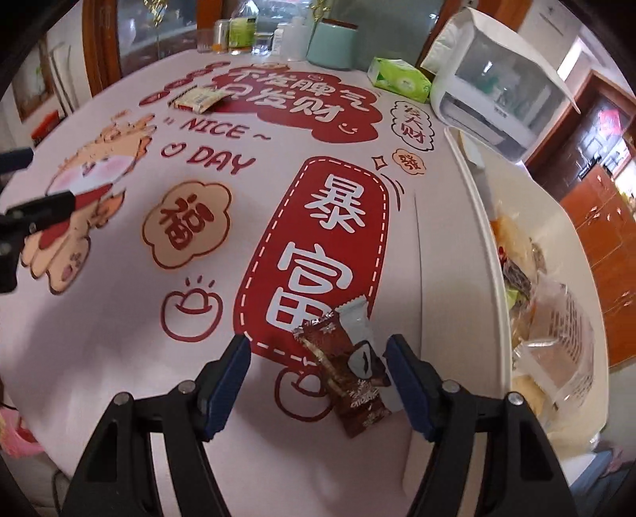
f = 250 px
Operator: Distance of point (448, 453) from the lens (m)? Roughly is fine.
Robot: 0.04 metres.
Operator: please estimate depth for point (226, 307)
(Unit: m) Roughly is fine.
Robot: 0.15 metres.
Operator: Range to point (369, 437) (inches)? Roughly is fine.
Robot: 5 inches.
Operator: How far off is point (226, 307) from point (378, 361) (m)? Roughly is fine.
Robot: 0.10 metres.
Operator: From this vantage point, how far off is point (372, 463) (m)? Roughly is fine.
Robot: 0.12 metres.
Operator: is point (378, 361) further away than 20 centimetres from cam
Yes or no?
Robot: No.
